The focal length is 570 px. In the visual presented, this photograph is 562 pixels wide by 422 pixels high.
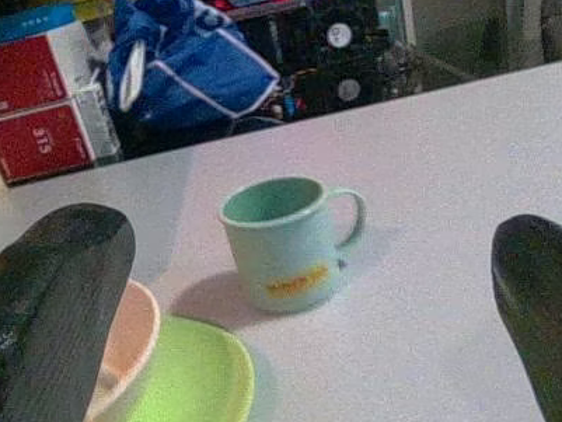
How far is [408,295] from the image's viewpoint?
1.333ft

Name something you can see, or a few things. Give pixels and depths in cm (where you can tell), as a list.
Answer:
- light green plate [177, 419]: 33.5 cm
- green mug [290, 243]: 38.8 cm
- pale bowl [128, 342]

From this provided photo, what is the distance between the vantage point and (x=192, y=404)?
341 mm

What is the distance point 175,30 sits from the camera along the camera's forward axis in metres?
0.927

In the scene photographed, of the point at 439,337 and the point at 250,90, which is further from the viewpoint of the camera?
the point at 250,90

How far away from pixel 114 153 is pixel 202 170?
0.241 meters

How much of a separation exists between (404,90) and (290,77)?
230mm

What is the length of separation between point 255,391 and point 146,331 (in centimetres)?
7.9

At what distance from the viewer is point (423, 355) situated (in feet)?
1.147

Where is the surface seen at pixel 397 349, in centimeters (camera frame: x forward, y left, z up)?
(35.9, -7.2, -8.5)

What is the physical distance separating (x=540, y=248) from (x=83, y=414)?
2.82 inches

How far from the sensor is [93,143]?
88.4 cm

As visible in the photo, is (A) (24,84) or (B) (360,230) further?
(A) (24,84)

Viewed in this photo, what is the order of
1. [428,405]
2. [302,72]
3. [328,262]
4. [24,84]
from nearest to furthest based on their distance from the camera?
[428,405] → [328,262] → [24,84] → [302,72]

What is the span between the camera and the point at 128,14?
899 mm

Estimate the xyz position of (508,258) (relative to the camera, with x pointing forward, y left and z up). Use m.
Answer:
(0.096, -0.038, -0.008)

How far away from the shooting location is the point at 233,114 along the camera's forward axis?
937 mm

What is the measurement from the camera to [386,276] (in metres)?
0.431
